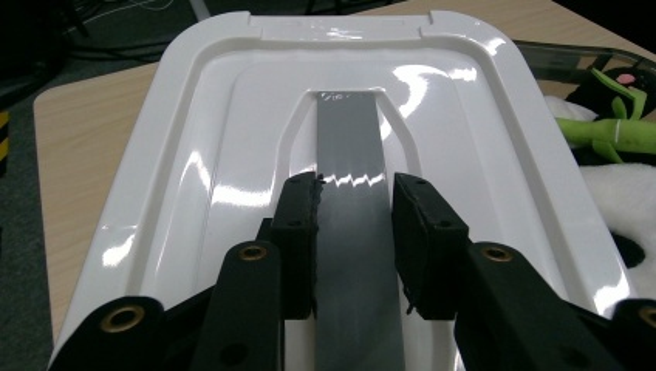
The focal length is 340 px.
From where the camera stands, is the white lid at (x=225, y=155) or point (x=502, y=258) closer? point (x=502, y=258)
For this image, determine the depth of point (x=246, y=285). about 6.2 centimetres
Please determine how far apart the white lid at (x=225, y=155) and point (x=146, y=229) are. about 5.5 centimetres
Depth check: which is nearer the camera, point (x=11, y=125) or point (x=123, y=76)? point (x=123, y=76)
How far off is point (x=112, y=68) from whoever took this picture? about 142.9 centimetres
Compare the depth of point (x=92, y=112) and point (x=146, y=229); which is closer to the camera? point (x=146, y=229)
